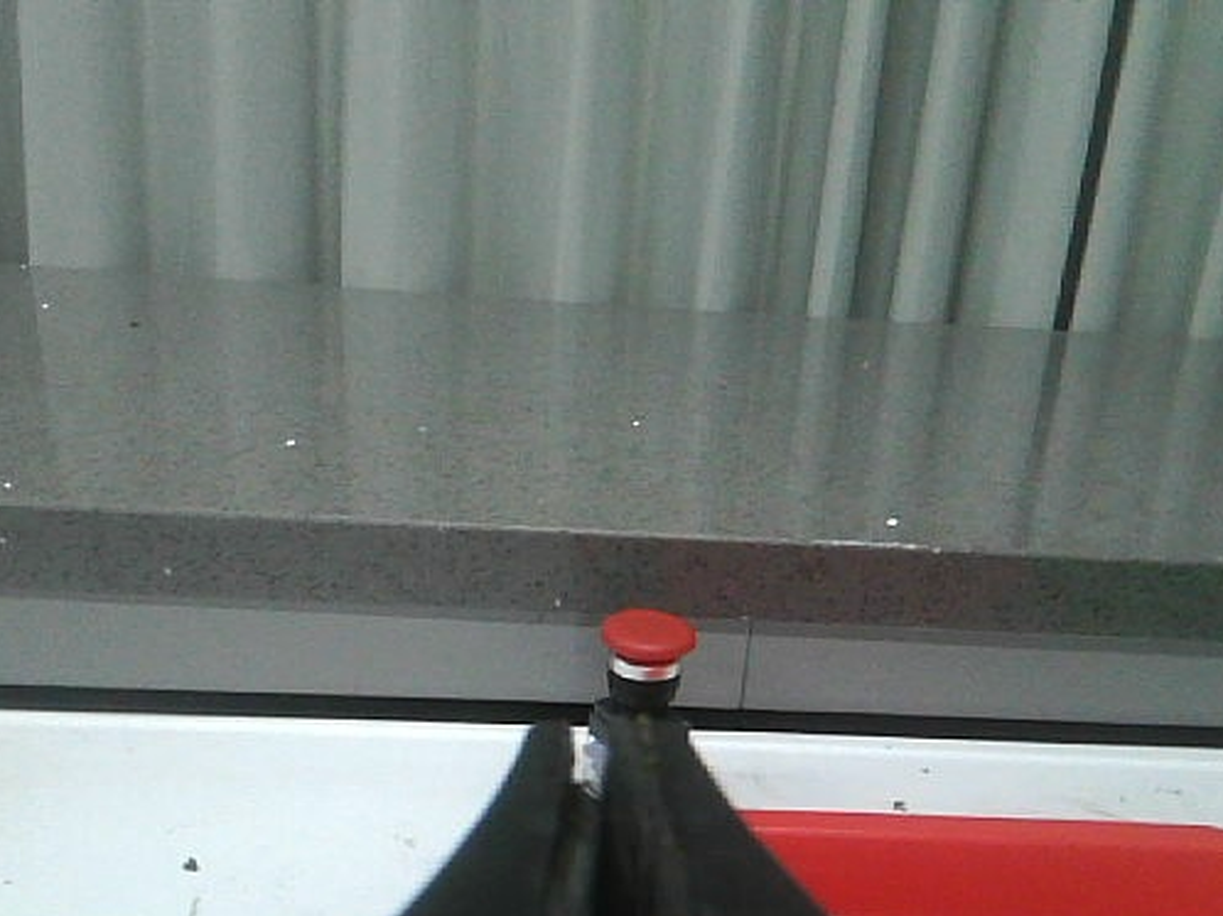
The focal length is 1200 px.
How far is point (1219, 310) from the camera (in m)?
1.05
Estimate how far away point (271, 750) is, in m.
0.52
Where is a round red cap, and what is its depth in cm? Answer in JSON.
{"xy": [644, 637], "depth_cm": 46.9}
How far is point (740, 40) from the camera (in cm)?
93.6
